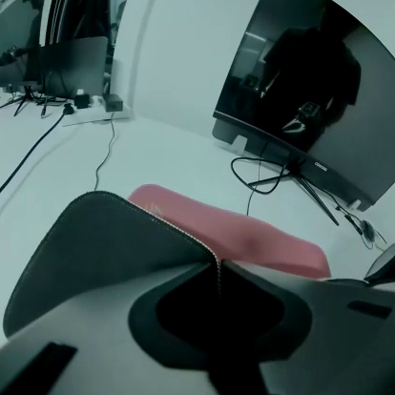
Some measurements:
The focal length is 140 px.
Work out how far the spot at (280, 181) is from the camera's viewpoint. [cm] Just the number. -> 39.2
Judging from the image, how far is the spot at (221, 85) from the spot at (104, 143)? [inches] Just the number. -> 15.3
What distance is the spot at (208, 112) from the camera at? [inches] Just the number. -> 17.8
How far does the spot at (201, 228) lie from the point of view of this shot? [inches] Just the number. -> 8.5
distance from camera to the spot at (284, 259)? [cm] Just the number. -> 21.1
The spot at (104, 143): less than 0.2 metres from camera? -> No.
